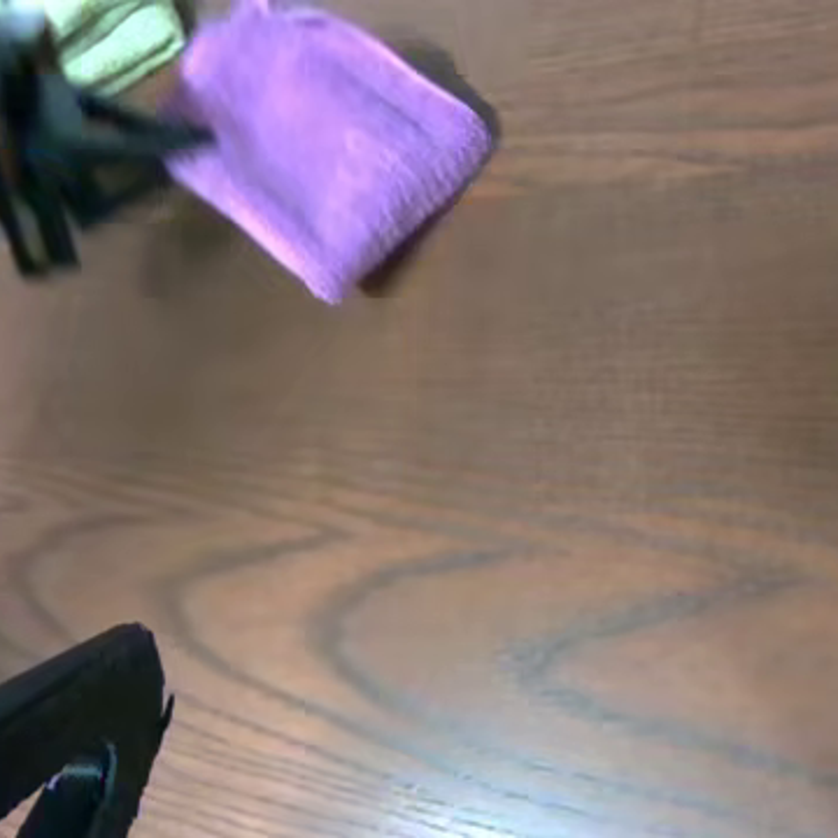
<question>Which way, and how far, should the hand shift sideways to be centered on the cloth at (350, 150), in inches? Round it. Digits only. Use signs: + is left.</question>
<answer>3</answer>
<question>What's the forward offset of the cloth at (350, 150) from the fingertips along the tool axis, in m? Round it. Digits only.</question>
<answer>0.33</answer>
